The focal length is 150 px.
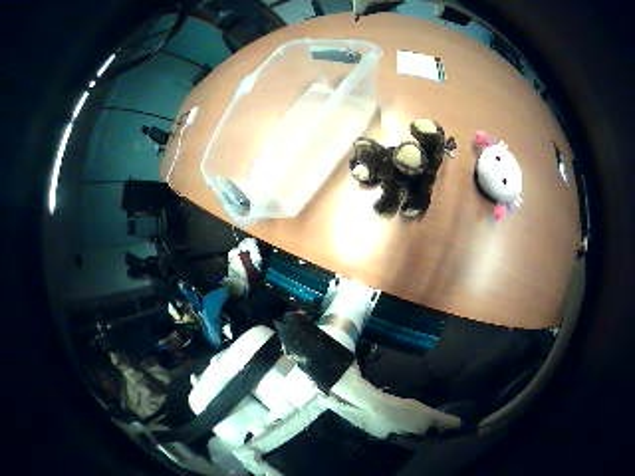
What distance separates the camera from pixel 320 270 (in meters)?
0.443

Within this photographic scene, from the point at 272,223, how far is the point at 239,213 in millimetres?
177

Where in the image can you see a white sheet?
[417,64]

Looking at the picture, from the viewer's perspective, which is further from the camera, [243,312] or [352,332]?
[243,312]

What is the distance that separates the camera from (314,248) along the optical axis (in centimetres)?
40.0

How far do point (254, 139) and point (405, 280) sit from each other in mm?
573

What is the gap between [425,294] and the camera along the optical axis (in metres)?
0.285

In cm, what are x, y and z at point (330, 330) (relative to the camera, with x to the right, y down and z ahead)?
(3.0, 17.2, 23.7)

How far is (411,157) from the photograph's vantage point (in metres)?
0.171

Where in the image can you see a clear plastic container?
(298, 119)

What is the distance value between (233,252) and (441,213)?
4.390 feet

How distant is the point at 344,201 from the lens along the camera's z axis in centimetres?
35.7

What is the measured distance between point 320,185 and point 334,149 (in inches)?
3.92

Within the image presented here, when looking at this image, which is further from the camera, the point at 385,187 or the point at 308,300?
the point at 308,300

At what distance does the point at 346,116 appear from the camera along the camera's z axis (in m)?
0.225

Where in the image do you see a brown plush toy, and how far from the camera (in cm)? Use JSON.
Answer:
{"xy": [397, 165], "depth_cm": 18.9}

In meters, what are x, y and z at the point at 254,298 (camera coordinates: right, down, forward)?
(-0.246, 0.272, 0.573)

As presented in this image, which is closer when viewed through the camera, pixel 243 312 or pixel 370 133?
pixel 370 133

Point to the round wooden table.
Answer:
(457,268)

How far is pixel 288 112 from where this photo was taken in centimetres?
39.4

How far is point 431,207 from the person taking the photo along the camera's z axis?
0.890ft
